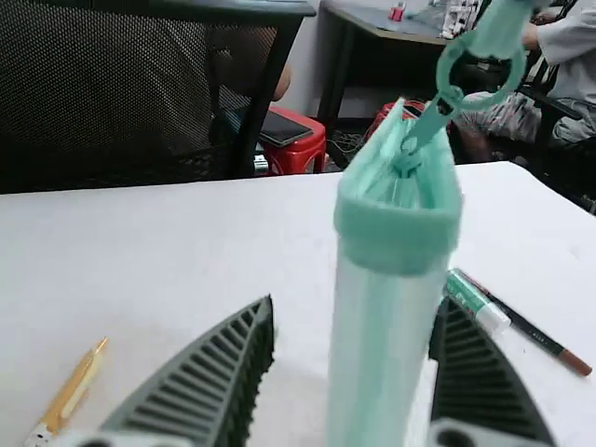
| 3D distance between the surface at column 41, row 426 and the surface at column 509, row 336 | 36.2cm |
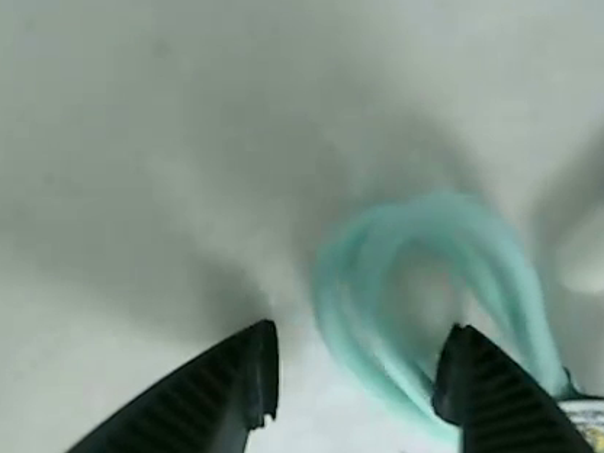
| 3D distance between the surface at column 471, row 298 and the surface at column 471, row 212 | 1.9cm |
